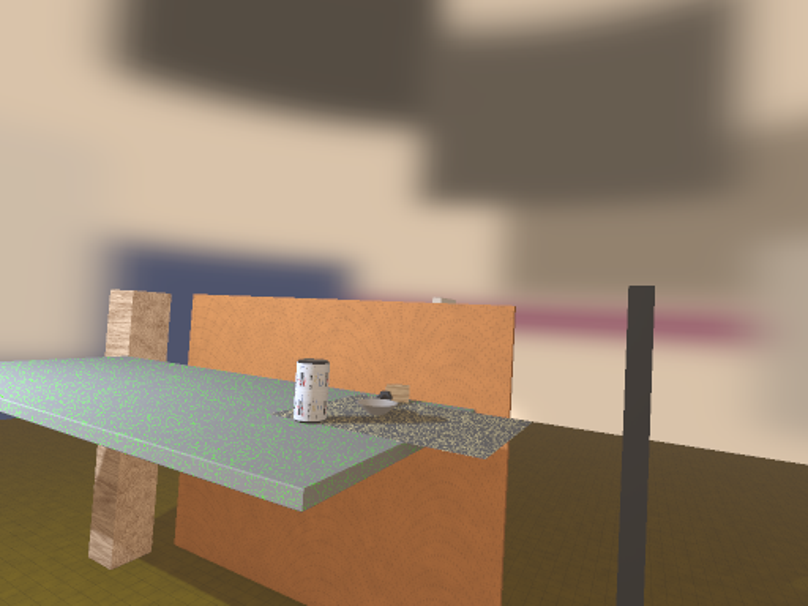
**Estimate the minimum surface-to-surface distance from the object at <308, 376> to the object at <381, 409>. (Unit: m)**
0.09

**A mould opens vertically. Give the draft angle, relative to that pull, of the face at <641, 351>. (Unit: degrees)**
0

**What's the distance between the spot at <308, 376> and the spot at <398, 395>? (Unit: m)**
0.35

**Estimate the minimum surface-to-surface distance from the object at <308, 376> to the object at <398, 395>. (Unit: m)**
0.26

